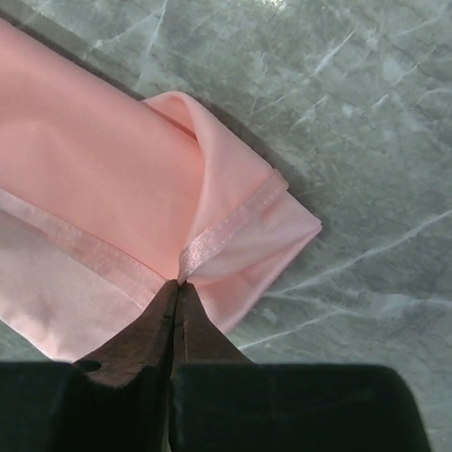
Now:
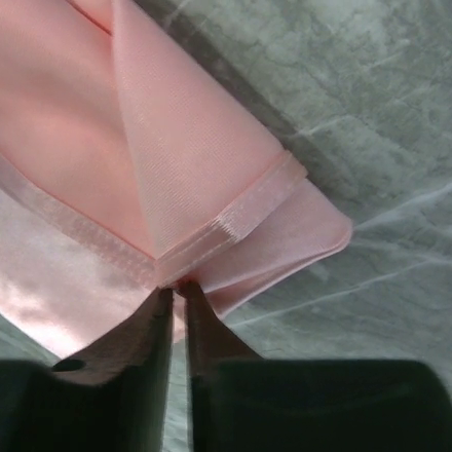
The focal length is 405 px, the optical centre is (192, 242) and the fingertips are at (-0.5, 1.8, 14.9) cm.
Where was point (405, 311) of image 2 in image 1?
[325, 346]
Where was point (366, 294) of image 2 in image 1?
[300, 333]
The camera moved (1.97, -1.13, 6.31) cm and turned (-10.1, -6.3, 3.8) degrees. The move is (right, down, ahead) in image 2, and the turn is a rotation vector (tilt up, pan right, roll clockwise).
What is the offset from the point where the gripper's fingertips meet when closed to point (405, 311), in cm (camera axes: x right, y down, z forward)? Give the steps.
Match in image 1: (325, 346)
Lens distortion: small
Corrected for the turn = (325, 346) rotated by (10.1, 6.3, -3.8) degrees = (376, 265)
Disparity in y = 265 − 311 = -46 px
Pixels from centre = 265 − 242 = 23 px
Depth = (focal length × move down − pixels from centre × move ahead) ÷ disparity = (405 × (-1.13) − 23 × 6.31) ÷ (-46) = (-457.65 − 145.13) ÷ (-46) = -602.78 ÷ (-46) = 13.1 cm
Right of the camera = (x − centre x) × depth ÷ focal length = (405 − 192) × 13.1 ÷ 405 = 6.9 cm
Down from the camera = (y − centre y) × depth ÷ focal length = (311 − 242) × 13.1 ÷ 405 = 2.2 cm
Offset = (right, down, depth) − fingertips = (6.9, 2.2, 13.1) − (-0.5, 1.8, 14.9) = (7.4, 0.4, -1.8) cm
If I closed now, would that point be between the fingertips? no
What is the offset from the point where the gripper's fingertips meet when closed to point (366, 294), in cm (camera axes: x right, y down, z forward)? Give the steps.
Match in image 1: (300, 333)
Lens distortion: small
Corrected for the turn = (300, 333) rotated by (10.1, 6.3, -3.8) degrees = (350, 253)
Disparity in y = 253 − 294 = -41 px
Pixels from centre = 253 − 242 = 11 px
Depth = (focal length × move down − pixels from centre × move ahead) ÷ disparity = (405 × (-1.13) − 11 × 6.31) ÷ (-41) = (-457.65 − 69.41) ÷ (-41) = -527.06 ÷ (-41) = 12.9 cm
Right of the camera = (x − centre x) × depth ÷ focal length = (366 − 192) × 12.9 ÷ 405 = 5.5 cm
Down from the camera = (y − centre y) × depth ÷ focal length = (294 − 242) × 12.9 ÷ 405 = 1.7 cm
Offset = (right, down, depth) − fingertips = (5.5, 1.7, 12.9) − (-0.5, 1.8, 14.9) = (6.0, -0.1, -2.0) cm
If I closed now, would that point be between the fingertips? no
